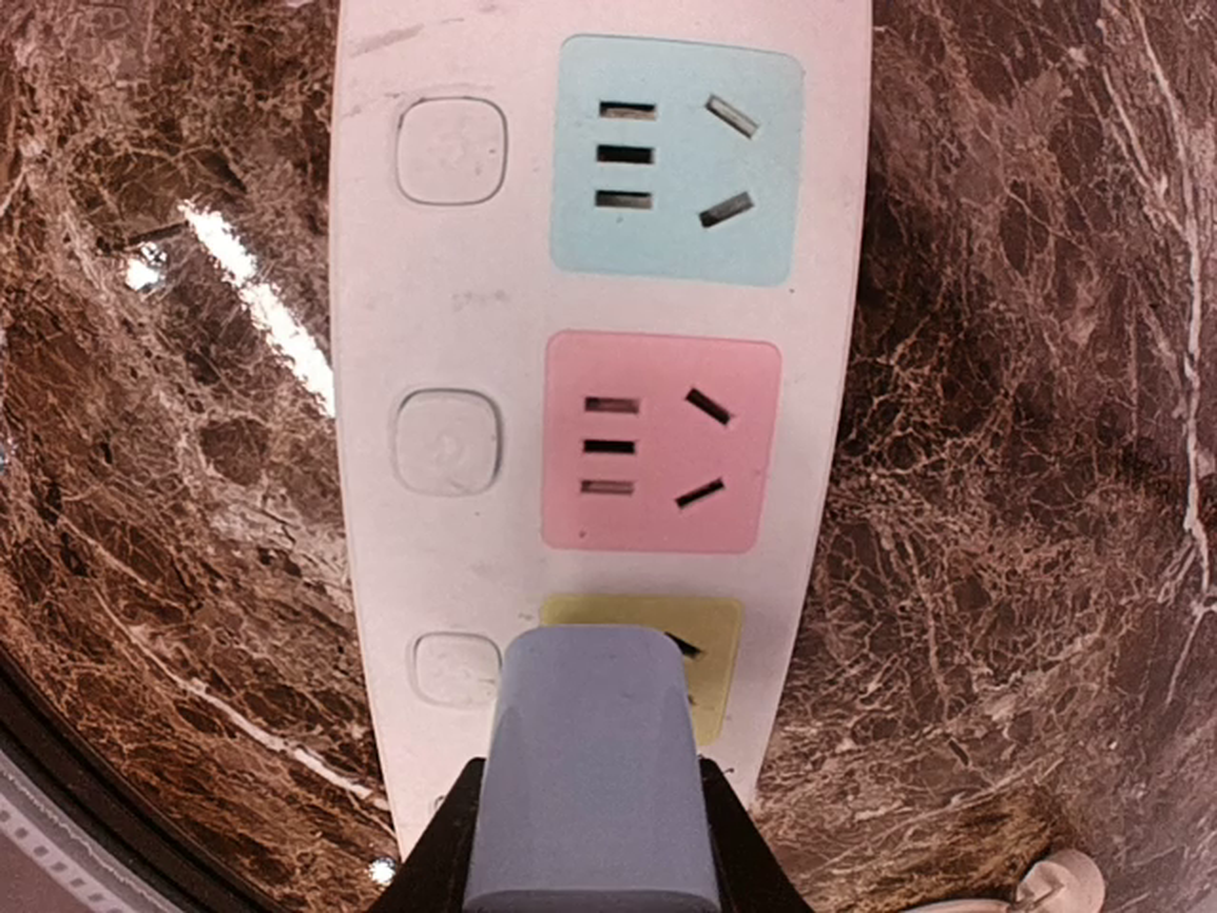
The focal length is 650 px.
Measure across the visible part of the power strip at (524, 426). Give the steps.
Actual size ≈ 7.5 cm
Edges: (339, 426), (835, 426)
Apparent size = 835 - 339 = 496 px
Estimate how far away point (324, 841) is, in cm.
16.6
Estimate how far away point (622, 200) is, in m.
0.08
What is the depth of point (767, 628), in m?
0.11
